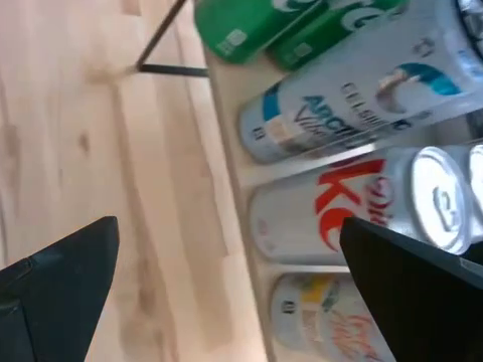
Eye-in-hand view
fingertip centering move for the green can located at column 320, row 30: right: 76 millimetres and up: 74 millimetres
the silver can located at column 476, row 157 horizontal side vs hand: right
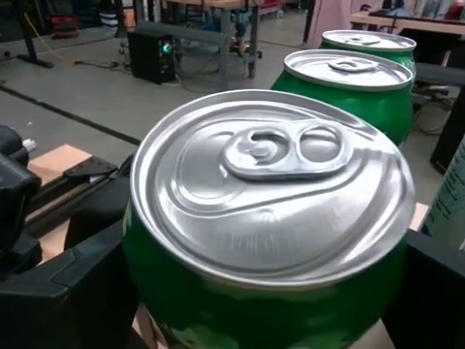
fingertip centering move for the green can located at column 354, row 80: right: 39 millimetres and up: 46 millimetres
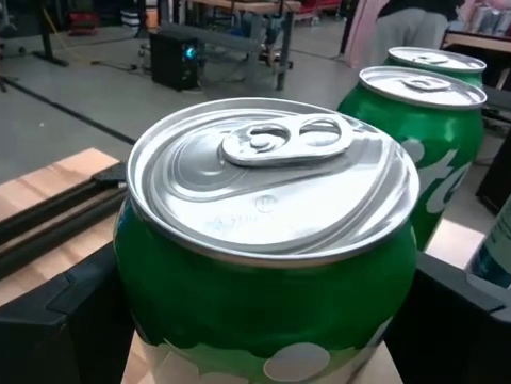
fingertip centering move for the green can located at column 451, row 64: right: 115 millimetres and up: 53 millimetres
